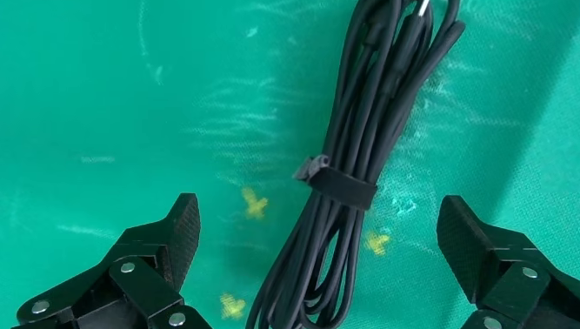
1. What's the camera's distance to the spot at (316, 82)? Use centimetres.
21 cm
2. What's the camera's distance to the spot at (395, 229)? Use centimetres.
22 cm
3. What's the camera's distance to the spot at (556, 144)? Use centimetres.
20 cm
